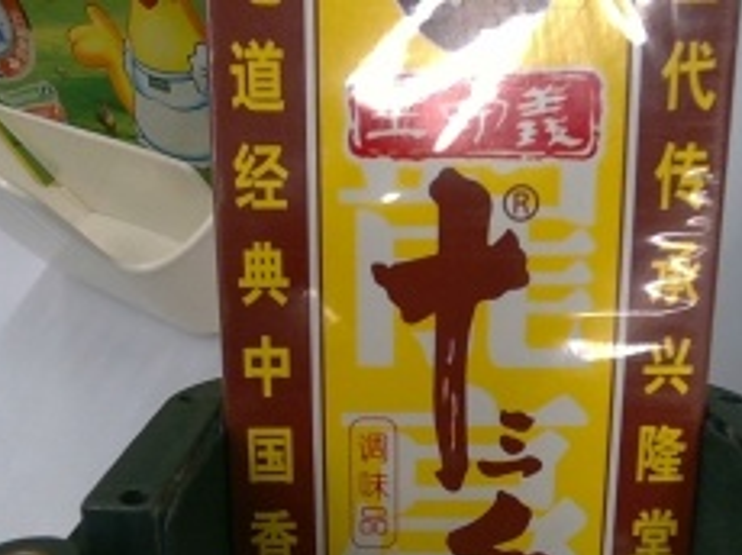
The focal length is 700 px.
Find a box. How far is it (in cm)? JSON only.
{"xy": [472, 146], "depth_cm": 7.1}
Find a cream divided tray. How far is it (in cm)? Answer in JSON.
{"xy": [117, 221], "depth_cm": 29.7}
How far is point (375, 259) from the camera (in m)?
0.074
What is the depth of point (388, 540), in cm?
7.9
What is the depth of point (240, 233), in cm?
7.4
